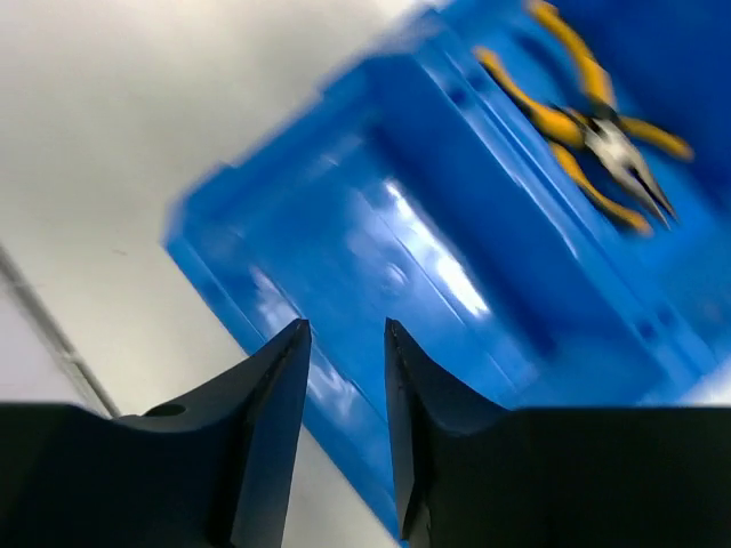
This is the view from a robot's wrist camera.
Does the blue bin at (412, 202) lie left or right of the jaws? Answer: right
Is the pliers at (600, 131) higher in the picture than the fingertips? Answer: yes
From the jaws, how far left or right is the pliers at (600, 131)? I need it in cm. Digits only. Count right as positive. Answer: 15.0
